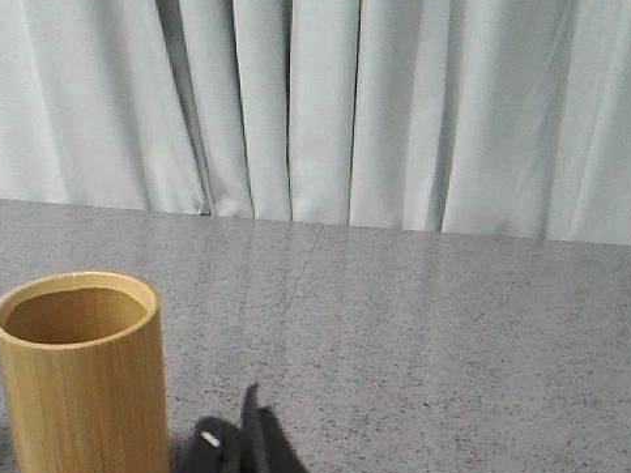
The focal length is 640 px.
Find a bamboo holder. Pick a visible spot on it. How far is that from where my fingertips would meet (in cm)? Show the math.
Where the fingertips would meet: pixel (242, 464), depth: about 11.7 cm
Bamboo holder: pixel (115, 382), depth: about 29.8 cm
Forward = object depth - fingertip depth = 29.8 - 11.7 = 18.1 cm
Right of the fingertips: about -5.4 cm
Down from the fingertips: about 1.2 cm
Total distance = sqrt(forward^2 + right^2 + down^2) = sqrt(18.1^2 + (-5.4)^2 + 1.2^2) = 18.9 cm
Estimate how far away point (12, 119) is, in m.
0.87
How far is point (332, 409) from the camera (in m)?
0.45
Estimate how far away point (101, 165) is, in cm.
85.2
